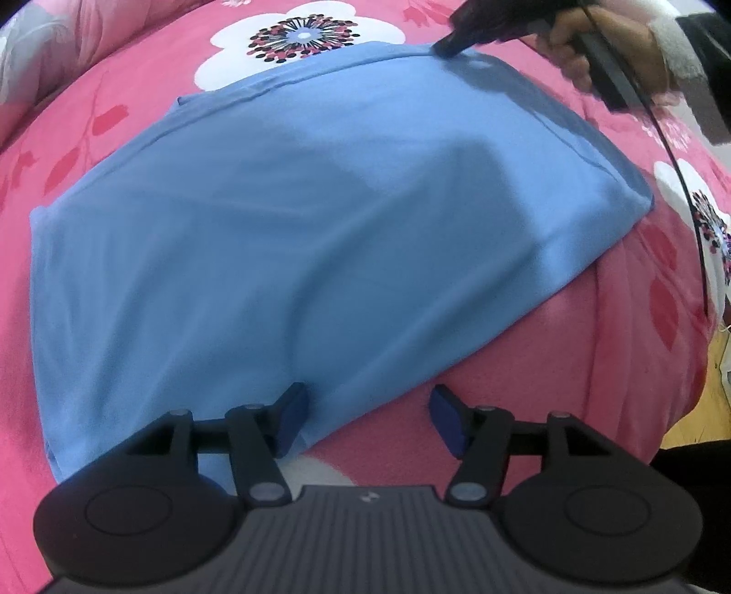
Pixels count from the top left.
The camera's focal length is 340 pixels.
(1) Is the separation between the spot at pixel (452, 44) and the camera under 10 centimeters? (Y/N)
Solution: N
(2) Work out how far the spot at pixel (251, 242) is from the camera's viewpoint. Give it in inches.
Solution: 7.2 inches
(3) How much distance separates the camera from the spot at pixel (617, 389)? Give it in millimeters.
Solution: 163 millimeters
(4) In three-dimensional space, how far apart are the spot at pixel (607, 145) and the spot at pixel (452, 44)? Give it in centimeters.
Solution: 17.6 centimeters
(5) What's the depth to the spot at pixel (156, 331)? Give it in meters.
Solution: 0.162 meters
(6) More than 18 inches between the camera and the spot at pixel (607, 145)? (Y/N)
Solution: N
